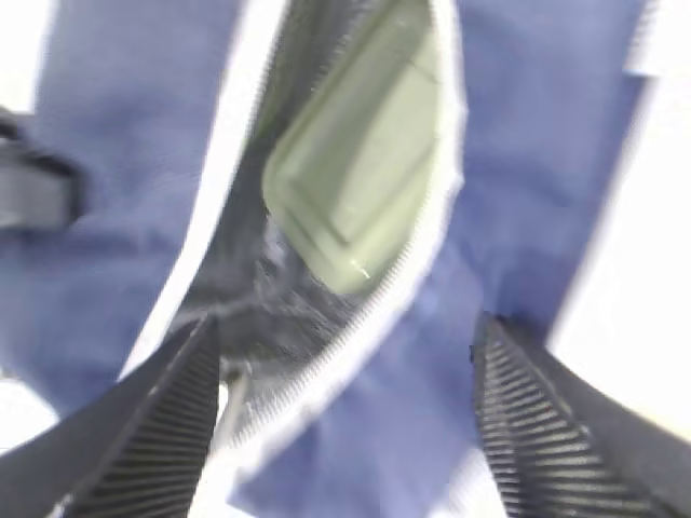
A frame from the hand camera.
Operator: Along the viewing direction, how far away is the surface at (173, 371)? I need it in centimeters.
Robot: 9.2 centimeters.
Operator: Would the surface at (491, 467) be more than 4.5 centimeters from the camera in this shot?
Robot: Yes.
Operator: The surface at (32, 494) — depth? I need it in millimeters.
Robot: 59 millimeters.
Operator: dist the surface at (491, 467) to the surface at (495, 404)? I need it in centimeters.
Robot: 1.4 centimeters.
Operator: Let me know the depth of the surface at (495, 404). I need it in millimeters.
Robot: 104 millimeters.
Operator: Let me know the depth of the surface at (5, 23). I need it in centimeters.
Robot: 32.5 centimeters.
